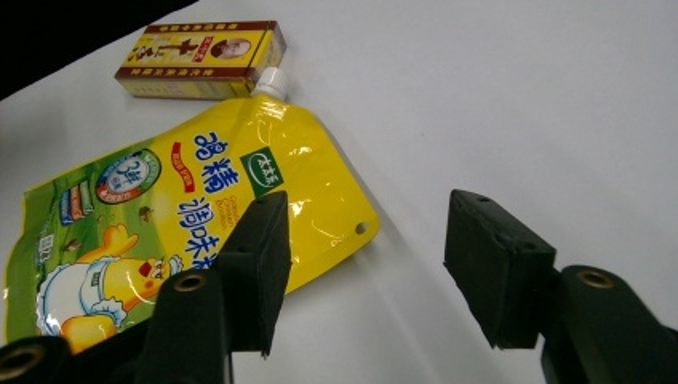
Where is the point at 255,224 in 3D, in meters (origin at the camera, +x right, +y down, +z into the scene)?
(-0.020, 0.008, 0.083)

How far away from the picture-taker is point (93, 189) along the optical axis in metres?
0.217

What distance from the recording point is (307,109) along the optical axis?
0.224 meters

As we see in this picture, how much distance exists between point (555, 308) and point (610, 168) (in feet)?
0.482

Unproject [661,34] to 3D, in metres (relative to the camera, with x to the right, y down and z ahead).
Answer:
(0.191, -0.093, 0.205)

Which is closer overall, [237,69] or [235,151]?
[235,151]

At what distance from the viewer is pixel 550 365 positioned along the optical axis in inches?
2.69

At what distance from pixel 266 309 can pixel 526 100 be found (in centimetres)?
19.8

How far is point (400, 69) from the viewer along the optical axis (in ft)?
0.776

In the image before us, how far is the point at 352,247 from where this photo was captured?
0.544ft

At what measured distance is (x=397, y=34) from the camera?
0.831 feet

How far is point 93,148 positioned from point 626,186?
34.4 centimetres

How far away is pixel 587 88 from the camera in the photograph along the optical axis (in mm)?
199

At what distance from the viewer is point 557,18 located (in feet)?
0.748

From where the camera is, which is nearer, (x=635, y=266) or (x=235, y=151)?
(x=635, y=266)

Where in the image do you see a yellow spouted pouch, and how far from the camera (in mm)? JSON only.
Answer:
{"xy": [176, 216], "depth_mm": 200}

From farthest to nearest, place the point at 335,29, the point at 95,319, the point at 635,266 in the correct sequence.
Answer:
1. the point at 335,29
2. the point at 95,319
3. the point at 635,266

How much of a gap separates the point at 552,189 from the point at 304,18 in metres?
0.226

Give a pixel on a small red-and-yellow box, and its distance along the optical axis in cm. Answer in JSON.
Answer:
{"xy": [200, 50], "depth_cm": 25.6}
